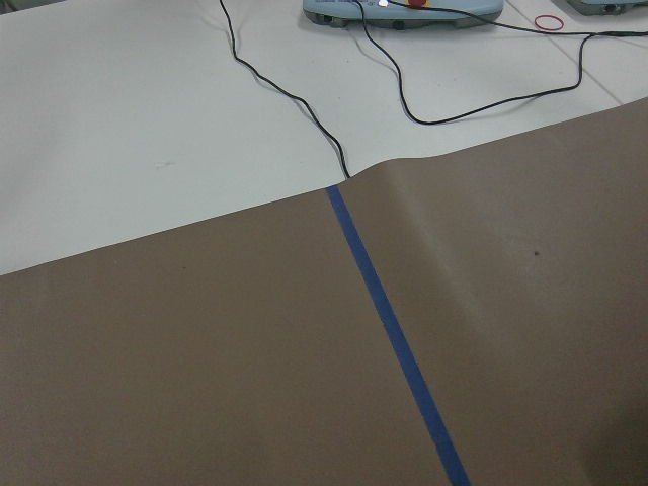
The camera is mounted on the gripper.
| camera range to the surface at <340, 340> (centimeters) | 31 |
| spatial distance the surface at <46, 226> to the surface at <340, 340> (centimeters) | 39 |
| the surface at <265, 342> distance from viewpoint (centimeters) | 32 |
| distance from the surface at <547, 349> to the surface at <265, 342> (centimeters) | 18 |
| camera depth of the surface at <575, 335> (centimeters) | 31 |
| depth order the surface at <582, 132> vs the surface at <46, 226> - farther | surface at <46, 226> |
